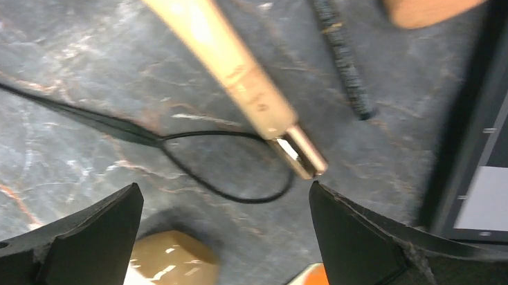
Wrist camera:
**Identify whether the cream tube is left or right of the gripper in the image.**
Left.

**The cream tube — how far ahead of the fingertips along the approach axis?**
4.4 cm.

